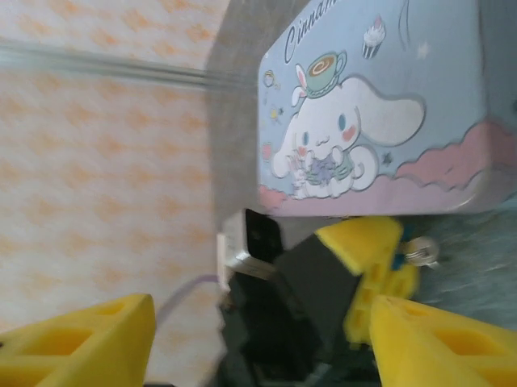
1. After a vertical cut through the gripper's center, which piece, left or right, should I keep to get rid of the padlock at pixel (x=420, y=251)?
left
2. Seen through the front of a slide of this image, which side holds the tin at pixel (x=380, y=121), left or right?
right
